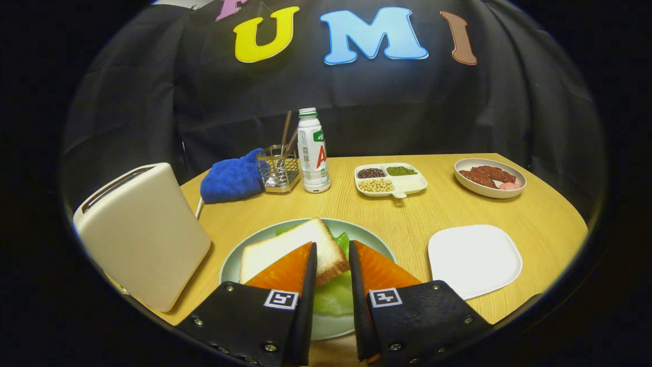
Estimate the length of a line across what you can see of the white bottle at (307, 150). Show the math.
Physical size: about 6.1 cm
Edge pixels: (297, 152), (325, 148)
Size in pixels = sqrt((325 - 297)^2 + (152 - 148)^2) = 28 px
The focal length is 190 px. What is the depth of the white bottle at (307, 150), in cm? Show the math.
Depth = focal length * physical size / size in pixels = 190 * 6.1 / 28 = 41.4 cm
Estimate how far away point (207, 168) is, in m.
0.823
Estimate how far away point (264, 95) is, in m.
0.623
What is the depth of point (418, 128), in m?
0.590
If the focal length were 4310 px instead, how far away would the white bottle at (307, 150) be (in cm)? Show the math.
Depth = focal length * physical size / size in pixels = 4310 * 6.1 / 28 = 939.0 cm
